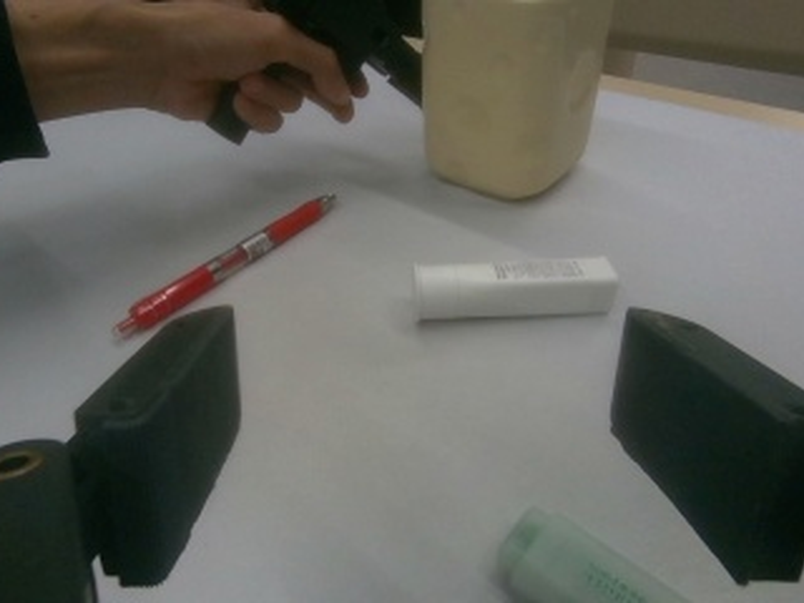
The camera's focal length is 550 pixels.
Input: Gust hitting the pale green tube @ <559, 569> on its centre-facing side: would it move left or right in the photo?
[a] left
[b] right
Output: b
Input: Would the camera flash's light be weaker by the time it reached the pale green tube @ <559, 569> than at the white tube @ <526, 287>?
[a] no
[b] yes
Output: a
Input: If the pale green tube @ <559, 569> were picked up and set down right beside the white tube @ <526, 287>, would it have moved mostly away from the camera or toward the camera?
[a] away from the camera
[b] toward the camera
Output: a
Input: Turn this picture through a full turn: is the pale green tube @ <559, 569> then on the left or right of it?
[a] right
[b] left
Output: a
